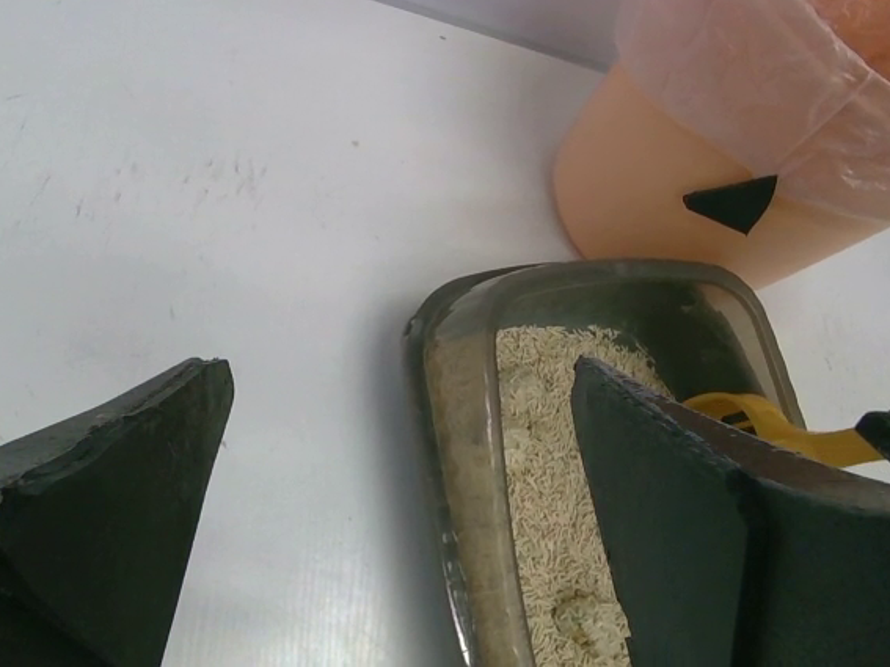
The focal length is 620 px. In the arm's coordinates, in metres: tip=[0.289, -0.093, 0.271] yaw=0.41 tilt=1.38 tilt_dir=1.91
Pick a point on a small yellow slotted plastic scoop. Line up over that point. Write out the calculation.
Small yellow slotted plastic scoop: at (842, 448)
Spot straight below the gripper: (259, 516)
Error right in the picture: about 0.266 m
Error up in the picture: about 0.024 m
Picture right, in the arm's axes = (cos(yaw), sin(yaw)) = (cos(0.41), sin(0.41)) = (0.917, 0.399)
Picture up, in the arm's axes = (-sin(yaw), cos(yaw)) = (-0.399, 0.917)
Move = error right * picture right + error up * picture up = 0.266 * (0.917, 0.399) + 0.024 * (-0.399, 0.917) = (0.234, 0.128) m
Target = tip + move = (0.289, -0.093) + (0.234, 0.128) = (0.523, 0.035) m
Distance to move = sqrt(0.234^2 + 0.128^2) = 0.267 m
Lined up before moving (within 0.02 m)? 0.267 >= 0.02, so no
